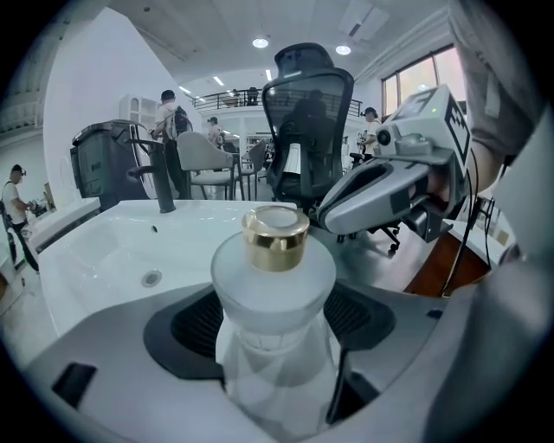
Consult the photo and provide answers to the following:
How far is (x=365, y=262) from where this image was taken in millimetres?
814

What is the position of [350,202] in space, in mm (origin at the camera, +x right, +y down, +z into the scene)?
(60, -13, 98)

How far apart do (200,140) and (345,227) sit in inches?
39.05

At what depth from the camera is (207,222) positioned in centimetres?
27.5

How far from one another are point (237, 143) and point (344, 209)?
6.439 meters

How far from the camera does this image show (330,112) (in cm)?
47.9

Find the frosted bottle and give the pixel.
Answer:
[275, 293]

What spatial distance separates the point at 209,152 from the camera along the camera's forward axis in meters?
0.793

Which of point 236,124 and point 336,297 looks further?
point 236,124

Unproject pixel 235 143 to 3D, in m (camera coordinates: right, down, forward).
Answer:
(-1.816, -3.420, 5.260)

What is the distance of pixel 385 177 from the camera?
8.8 cm

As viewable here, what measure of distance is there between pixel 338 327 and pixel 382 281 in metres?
0.948

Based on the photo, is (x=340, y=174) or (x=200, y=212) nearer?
(x=200, y=212)

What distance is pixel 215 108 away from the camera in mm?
4443

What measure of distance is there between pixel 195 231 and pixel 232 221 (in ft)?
0.286

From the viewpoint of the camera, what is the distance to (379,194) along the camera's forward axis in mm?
82

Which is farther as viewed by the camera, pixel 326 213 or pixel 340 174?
pixel 340 174

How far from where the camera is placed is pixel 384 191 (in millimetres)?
79
